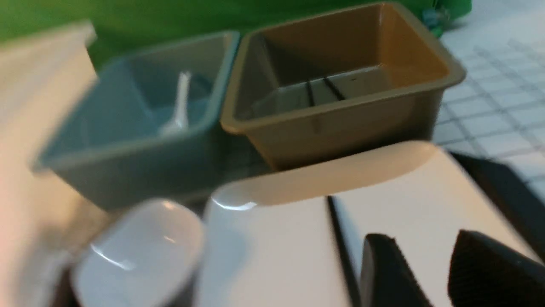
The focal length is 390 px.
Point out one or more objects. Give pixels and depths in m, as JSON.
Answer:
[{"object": "plate", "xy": [277, 238], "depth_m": 0.360}, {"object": "chopsticks", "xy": [338, 238], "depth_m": 0.330}]

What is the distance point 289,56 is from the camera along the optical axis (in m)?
0.59

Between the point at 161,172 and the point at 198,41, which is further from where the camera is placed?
the point at 198,41

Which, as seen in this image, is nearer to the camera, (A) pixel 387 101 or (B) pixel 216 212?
(A) pixel 387 101

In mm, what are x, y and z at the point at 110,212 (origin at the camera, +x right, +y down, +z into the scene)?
(-211, 65, 482)

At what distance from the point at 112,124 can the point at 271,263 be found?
1.093 ft

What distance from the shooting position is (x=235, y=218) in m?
0.38

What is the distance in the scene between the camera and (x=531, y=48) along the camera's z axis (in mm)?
476

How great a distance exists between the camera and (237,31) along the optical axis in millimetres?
615

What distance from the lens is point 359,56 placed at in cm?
59.0

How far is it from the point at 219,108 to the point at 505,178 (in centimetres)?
26.7

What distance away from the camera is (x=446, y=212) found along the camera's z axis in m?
0.31

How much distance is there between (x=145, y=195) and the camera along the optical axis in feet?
1.49

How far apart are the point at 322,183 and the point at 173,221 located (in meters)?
0.16

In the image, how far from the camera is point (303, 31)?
0.57 m

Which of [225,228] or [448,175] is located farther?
[225,228]

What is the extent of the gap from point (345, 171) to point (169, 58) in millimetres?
380

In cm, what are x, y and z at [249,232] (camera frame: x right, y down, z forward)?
(-3.0, 7.0, 37.4)
